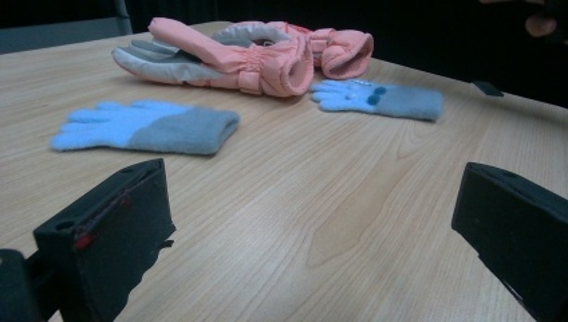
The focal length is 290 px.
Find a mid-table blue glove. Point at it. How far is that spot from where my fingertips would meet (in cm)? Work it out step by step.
Where the fingertips would meet: pixel (308, 180), depth ≈ 11.4 cm
Mid-table blue glove: pixel (146, 126), depth ≈ 22.7 cm
Ahead = object depth - fingertip depth = 22.7 - 11.4 = 11.3 cm
Right of the fingertips ≈ -11.7 cm
Down from the fingertips ≈ -3.4 cm
Straight-line distance = √(ahead² + right² + down²) = √(11.3² + (-11.7)² + (-3.4)²) = 16.6 cm
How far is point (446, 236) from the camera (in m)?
0.169
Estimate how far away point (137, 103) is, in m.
0.266
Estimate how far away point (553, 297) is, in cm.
6.1
